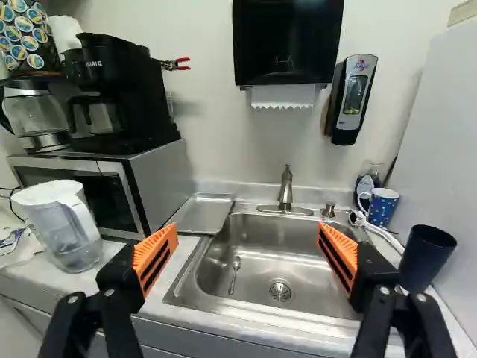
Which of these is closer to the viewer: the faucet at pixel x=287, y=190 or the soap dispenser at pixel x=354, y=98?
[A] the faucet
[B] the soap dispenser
[B] the soap dispenser
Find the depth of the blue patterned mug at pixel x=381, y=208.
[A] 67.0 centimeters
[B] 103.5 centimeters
[A] 67.0 centimeters
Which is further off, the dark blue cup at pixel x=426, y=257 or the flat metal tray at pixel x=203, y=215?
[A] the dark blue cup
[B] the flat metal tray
[B] the flat metal tray
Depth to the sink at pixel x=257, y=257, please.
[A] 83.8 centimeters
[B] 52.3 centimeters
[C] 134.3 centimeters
[A] 83.8 centimeters
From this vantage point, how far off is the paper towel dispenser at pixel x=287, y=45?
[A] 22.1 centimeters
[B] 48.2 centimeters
[B] 48.2 centimeters
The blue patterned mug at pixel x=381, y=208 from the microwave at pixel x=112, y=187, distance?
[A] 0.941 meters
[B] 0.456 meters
[A] 0.941 meters
